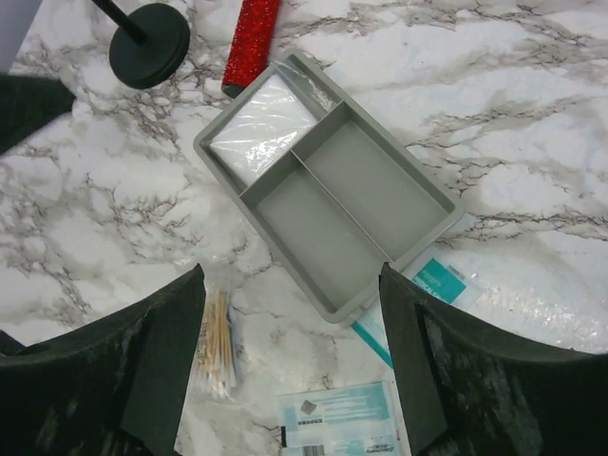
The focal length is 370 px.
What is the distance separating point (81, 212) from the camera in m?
0.459

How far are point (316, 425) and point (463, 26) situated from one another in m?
0.392

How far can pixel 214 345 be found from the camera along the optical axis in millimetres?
352

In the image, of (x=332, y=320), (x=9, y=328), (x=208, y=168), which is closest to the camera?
(x=332, y=320)

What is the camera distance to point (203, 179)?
410 mm

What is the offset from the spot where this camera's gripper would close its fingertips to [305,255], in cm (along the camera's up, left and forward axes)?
(-0.4, -0.5, 20.6)

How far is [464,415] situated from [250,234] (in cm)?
32.1

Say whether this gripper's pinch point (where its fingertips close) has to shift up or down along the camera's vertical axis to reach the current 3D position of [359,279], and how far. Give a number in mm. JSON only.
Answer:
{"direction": "down", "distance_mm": 25}

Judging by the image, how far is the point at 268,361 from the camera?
345 mm

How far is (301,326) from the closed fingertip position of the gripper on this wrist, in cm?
20.5

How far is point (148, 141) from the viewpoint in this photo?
448mm

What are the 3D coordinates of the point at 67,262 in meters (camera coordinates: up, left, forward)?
(-0.040, 0.290, 0.448)

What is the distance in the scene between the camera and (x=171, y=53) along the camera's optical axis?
0.446m

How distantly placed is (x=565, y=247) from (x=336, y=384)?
0.217 m

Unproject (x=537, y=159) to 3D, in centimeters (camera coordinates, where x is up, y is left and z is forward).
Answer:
(5.9, -19.3, 31.0)

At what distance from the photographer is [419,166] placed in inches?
11.99

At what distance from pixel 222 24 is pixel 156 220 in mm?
251

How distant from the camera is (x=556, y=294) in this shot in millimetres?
285

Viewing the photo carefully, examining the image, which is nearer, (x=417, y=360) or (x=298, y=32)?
(x=417, y=360)

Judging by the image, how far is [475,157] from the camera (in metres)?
0.326

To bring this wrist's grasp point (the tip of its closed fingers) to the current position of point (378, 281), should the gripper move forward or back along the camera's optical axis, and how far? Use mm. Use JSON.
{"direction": "forward", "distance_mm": 147}

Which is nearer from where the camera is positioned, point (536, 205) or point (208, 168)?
point (536, 205)

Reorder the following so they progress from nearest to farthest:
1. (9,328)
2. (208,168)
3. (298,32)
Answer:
(208,168) → (298,32) → (9,328)

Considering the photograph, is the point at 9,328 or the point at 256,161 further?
the point at 9,328

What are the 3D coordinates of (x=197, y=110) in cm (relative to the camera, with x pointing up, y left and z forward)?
(13.9, 12.8, 43.4)

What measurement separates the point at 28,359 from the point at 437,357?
0.083 m

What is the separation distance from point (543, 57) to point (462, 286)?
0.707ft
